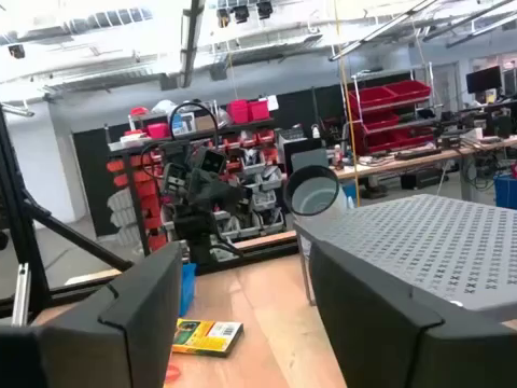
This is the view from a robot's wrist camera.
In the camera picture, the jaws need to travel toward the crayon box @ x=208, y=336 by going down.
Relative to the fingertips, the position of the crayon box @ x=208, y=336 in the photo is lower.
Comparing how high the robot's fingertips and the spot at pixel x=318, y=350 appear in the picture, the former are higher.
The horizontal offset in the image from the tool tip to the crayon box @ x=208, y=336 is 0.6 inches to the left.
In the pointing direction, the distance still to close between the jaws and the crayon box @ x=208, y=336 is 11.6 inches.
